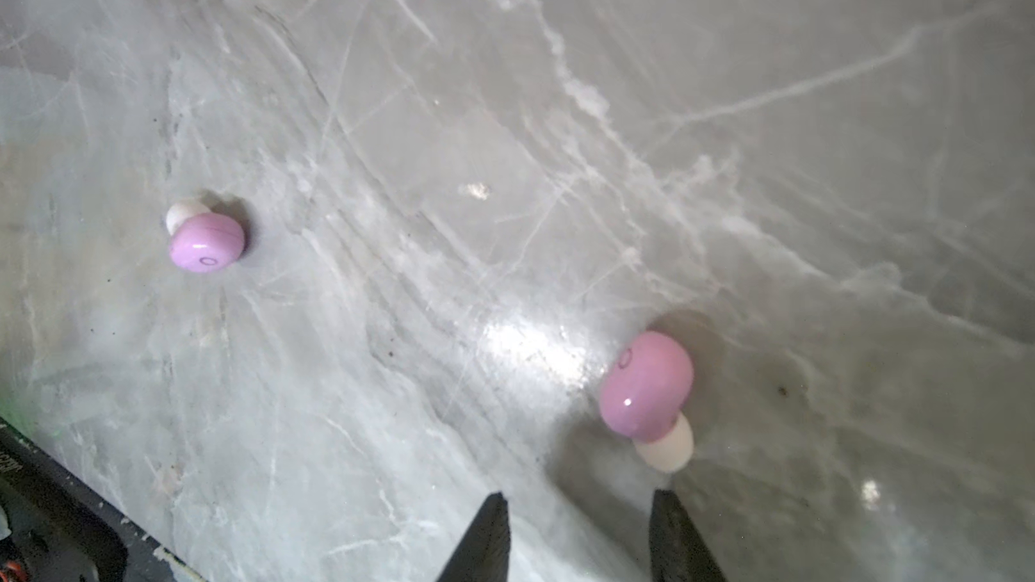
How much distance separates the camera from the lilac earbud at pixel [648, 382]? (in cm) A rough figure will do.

approximately 8 centimetres

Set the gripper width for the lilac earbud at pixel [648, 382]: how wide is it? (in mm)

approximately 17 millimetres

